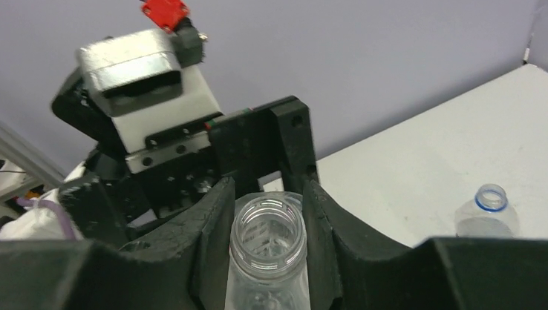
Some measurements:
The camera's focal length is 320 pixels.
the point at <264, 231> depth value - 0.142 m
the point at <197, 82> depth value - 0.183 m
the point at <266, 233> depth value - 0.142 m
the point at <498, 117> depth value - 0.683 m
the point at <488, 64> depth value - 0.734 m
